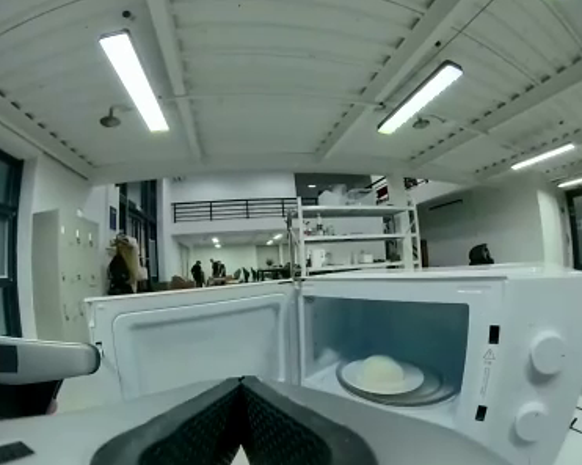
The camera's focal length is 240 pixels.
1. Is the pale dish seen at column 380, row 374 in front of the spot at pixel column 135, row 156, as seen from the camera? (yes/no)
yes
